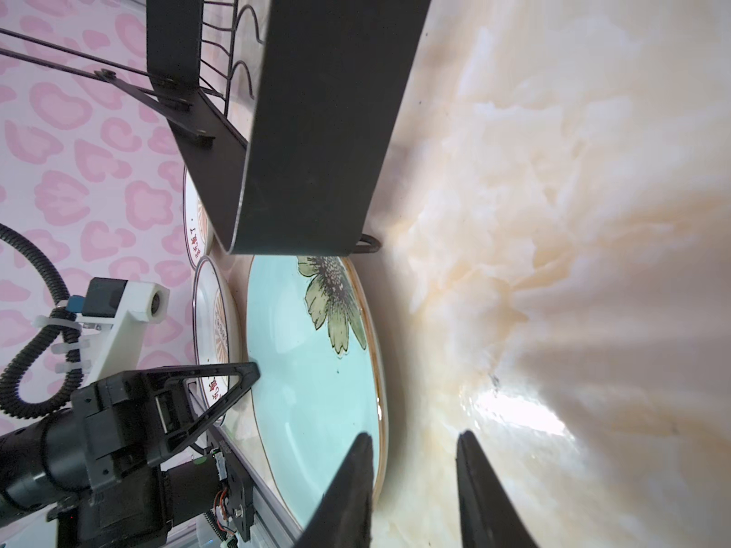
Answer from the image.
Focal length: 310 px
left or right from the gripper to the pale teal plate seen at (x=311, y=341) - Left.
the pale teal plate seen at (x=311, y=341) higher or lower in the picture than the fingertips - Higher.
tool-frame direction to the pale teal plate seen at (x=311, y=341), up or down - Down.
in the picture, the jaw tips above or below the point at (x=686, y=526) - Above.
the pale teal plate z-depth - 218 mm.
